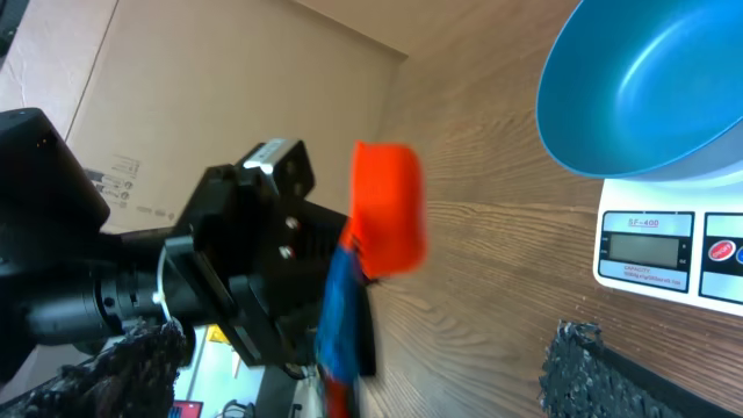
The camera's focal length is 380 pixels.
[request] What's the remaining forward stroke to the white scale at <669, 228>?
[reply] Looks like 16.9 centimeters.
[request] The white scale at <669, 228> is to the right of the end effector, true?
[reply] yep
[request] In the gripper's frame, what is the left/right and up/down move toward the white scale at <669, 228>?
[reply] You'd move 21.6 centimeters right and 5.5 centimeters down.
